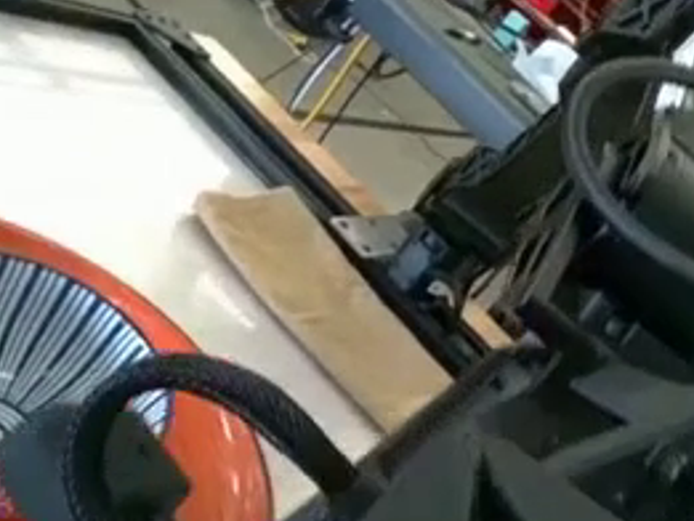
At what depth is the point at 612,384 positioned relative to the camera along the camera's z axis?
206mm

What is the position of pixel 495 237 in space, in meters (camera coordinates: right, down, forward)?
(0.124, -0.018, 0.707)

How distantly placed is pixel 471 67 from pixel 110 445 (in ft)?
2.980

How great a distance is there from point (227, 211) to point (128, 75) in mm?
197

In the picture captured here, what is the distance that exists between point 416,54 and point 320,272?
1.684 ft

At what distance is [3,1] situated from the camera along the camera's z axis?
28.35 inches

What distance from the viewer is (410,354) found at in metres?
0.663

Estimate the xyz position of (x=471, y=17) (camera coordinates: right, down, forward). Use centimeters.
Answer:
(18.7, -35.7, 129.1)

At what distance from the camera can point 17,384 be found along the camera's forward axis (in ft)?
1.250

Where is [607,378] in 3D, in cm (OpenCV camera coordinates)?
(6.5, 3.0, 21.0)

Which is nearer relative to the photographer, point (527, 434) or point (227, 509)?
point (527, 434)

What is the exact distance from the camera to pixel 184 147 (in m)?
0.737

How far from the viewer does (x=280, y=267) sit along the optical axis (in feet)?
2.126

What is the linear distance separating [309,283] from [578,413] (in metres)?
0.464

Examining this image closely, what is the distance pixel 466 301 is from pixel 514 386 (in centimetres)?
51.2

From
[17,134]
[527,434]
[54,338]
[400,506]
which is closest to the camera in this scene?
[400,506]

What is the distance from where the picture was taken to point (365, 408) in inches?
23.05

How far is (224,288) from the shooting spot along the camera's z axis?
605 millimetres

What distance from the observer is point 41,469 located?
9.23 inches

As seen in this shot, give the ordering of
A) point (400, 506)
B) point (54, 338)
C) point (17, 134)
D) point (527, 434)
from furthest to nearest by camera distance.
point (17, 134) > point (54, 338) > point (527, 434) > point (400, 506)

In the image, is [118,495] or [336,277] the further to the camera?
[336,277]

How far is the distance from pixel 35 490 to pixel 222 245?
407 mm

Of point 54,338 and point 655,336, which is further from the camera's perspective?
point 54,338
